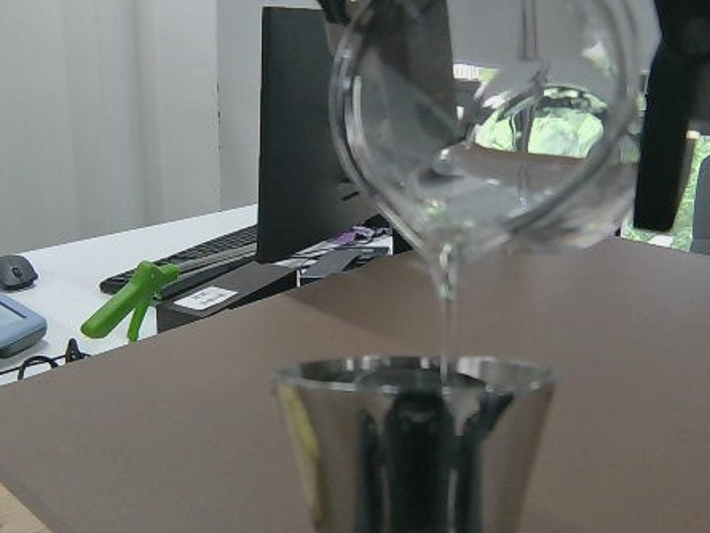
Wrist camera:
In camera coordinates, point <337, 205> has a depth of 42.5 inches.
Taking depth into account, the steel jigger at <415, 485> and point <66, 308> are 43.8 inches apart.
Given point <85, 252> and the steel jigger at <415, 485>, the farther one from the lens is point <85, 252>.
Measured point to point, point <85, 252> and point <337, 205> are 22.8 inches apart.
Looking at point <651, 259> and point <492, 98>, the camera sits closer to point <492, 98>.
